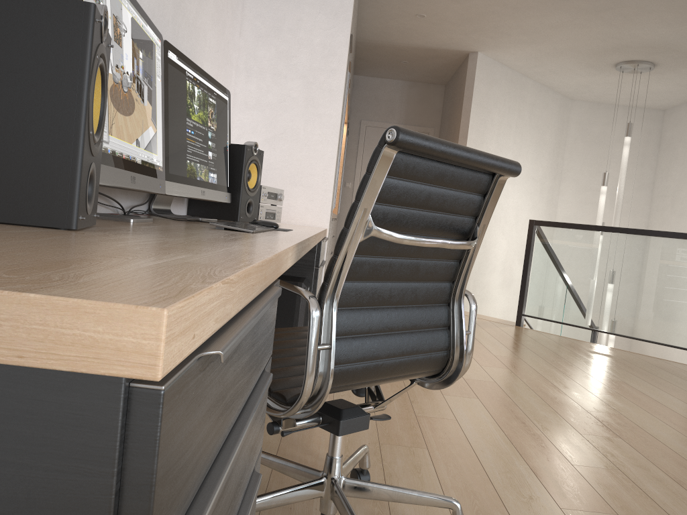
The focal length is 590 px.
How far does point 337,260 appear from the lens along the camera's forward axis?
116 cm

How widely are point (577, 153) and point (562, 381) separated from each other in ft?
16.8

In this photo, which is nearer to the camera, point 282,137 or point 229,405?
point 229,405

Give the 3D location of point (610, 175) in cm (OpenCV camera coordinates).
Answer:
(353, -109, 786)

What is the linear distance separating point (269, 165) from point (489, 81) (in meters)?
3.93

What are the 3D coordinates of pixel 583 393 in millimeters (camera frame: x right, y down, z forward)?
(1326, 755, 3290)

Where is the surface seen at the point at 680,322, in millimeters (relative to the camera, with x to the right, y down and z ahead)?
(2619, 503, 4622)

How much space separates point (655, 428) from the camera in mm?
2784

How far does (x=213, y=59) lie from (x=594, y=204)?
6.46 meters

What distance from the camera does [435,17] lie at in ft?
17.5

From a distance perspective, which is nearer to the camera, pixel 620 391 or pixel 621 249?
pixel 620 391

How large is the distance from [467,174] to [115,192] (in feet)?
3.44

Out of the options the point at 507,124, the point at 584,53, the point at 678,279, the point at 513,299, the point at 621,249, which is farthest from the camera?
the point at 513,299

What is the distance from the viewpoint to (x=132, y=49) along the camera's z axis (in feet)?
4.65

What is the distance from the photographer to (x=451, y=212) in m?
1.37

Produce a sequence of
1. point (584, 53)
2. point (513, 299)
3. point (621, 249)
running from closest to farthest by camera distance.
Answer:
point (621, 249), point (584, 53), point (513, 299)

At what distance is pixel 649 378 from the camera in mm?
3891

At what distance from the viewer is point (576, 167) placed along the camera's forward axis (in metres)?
7.85

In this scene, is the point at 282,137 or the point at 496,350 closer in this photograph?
the point at 282,137

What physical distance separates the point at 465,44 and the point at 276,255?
18.8 ft

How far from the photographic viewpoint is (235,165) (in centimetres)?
252

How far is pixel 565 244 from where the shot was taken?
17.4 feet

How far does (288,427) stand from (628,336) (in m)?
4.30
